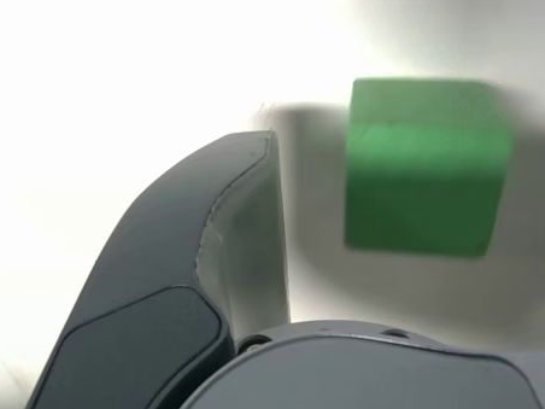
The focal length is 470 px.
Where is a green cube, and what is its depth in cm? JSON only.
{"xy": [429, 141], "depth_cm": 11.7}
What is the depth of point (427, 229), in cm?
12.9
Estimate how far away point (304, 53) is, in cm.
15.2
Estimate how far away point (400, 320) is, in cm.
19.9
